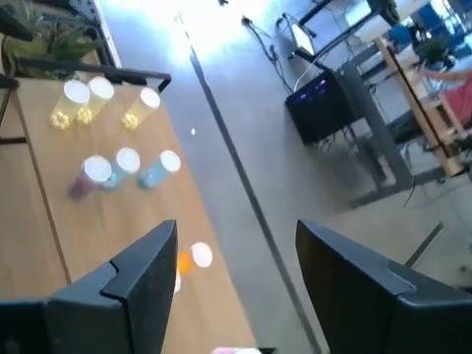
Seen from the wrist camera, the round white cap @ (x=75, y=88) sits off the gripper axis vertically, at 27 millimetres up.
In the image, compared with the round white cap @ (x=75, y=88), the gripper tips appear lower.
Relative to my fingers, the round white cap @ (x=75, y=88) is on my left.
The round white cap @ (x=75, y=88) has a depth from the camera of 317 millimetres.
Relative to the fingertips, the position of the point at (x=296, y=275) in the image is lower.
